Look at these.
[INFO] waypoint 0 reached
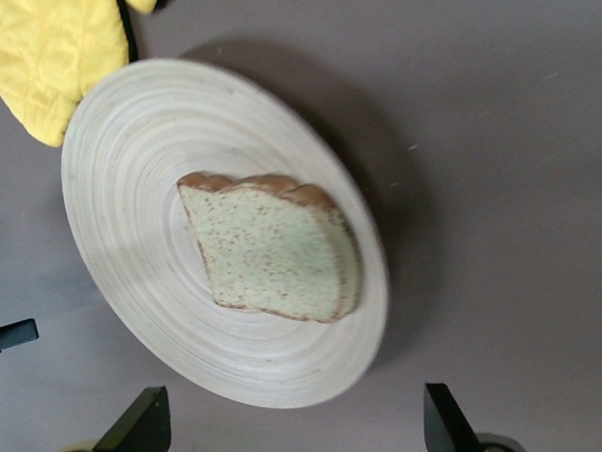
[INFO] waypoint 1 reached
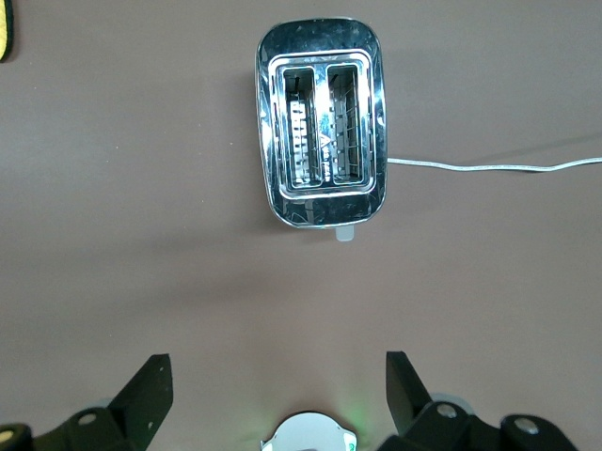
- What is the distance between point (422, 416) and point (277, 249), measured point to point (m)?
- 0.555 metres
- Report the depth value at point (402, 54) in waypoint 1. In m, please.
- 0.599 metres
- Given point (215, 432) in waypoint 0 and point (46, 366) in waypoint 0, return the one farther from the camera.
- point (46, 366) in waypoint 0
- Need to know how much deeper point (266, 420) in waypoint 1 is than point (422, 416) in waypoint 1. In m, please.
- 0.613 metres
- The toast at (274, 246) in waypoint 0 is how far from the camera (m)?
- 0.316 metres
